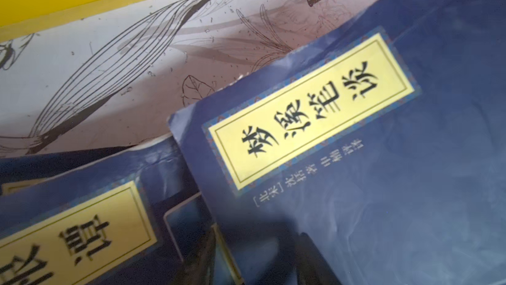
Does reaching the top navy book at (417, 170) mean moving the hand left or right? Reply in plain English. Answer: Right, that's it.
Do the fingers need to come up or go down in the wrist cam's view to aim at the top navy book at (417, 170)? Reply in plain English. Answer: The gripper should go up.
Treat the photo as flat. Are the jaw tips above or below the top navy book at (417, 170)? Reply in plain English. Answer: The jaw tips appear below the top navy book at (417, 170) in the photo.
